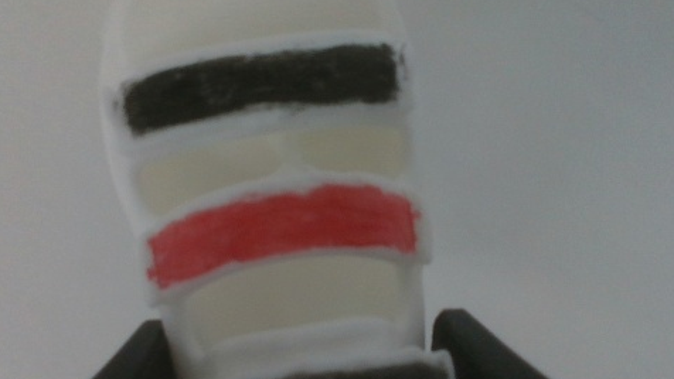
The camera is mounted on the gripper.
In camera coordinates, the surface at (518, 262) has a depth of 21.0 centimeters.
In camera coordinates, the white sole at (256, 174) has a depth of 10.1 centimeters.
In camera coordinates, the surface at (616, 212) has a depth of 21.3 centimeters.
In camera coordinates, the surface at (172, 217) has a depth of 10.1 centimeters.
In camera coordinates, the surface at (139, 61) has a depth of 10.4 centimeters.
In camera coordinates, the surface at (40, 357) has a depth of 18.5 centimeters.
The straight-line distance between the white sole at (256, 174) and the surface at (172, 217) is 1.5 centimeters.
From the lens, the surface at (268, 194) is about 9.7 centimeters away.
